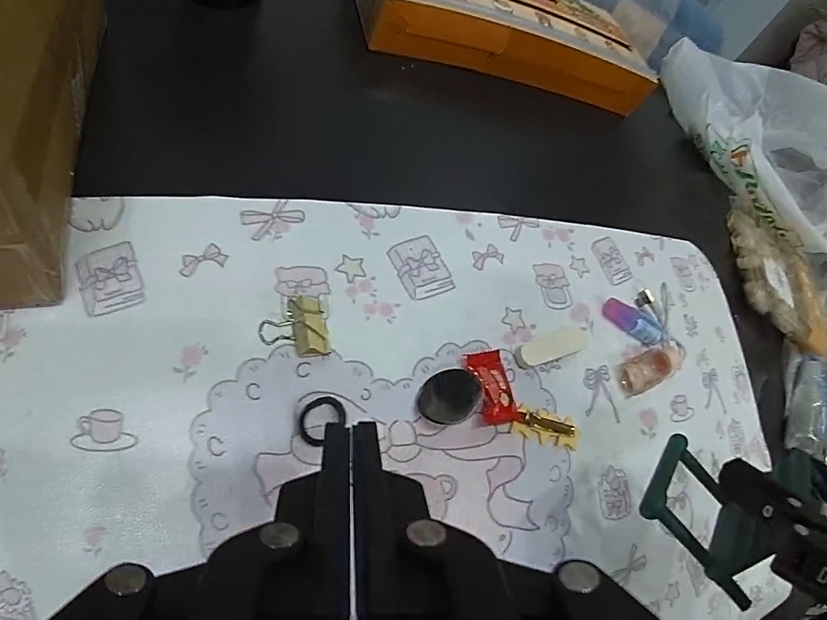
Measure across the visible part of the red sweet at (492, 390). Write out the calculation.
Physical size: about 4.6 cm
Edges: (480, 352), (503, 423)
Apparent size = sqrt((503 - 480)^2 + (423 - 352)^2) = 75 px
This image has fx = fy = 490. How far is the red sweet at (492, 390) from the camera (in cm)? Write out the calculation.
Depth = focal length * physical size / apparent size = 490 * 4.6 / 75 = 30.1 cm
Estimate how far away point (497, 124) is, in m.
0.406
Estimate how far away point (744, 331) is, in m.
0.408
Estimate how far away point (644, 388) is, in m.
0.326
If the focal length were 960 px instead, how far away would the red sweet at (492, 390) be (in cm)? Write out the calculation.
Depth = focal length * physical size / apparent size = 960 * 4.6 / 75 = 58.9 cm
